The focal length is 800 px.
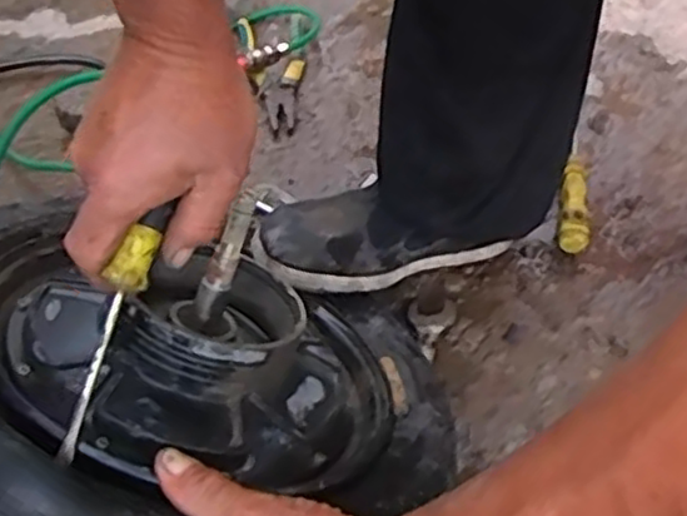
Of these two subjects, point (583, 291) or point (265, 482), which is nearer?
point (265, 482)

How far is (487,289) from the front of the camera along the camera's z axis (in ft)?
2.35

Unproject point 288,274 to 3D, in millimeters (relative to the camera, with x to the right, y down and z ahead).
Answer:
(-42, 13, 606)

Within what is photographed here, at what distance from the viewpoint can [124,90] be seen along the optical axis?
375 millimetres

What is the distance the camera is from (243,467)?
0.44 m

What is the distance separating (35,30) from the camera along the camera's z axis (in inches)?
38.87

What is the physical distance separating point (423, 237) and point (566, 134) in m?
0.14

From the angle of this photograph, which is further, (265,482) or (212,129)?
(265,482)

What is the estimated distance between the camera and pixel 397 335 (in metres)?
0.61

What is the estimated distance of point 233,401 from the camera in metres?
0.47

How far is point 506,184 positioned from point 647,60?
15.12 inches

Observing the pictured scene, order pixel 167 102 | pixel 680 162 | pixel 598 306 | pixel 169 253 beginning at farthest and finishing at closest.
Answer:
pixel 680 162, pixel 598 306, pixel 169 253, pixel 167 102

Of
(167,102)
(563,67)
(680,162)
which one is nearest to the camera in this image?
(167,102)

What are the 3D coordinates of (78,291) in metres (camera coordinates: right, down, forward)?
(-0.170, 0.021, 0.511)

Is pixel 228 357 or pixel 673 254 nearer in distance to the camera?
pixel 228 357

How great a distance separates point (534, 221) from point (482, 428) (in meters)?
0.17

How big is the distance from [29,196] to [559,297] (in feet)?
1.76

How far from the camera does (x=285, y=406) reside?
0.49m

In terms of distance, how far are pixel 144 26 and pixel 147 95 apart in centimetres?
3.0

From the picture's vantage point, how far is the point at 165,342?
0.45 metres

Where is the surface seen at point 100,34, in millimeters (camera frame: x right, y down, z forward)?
(-290, -266, 962)

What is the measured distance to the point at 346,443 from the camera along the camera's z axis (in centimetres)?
51.7

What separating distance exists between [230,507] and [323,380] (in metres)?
0.17
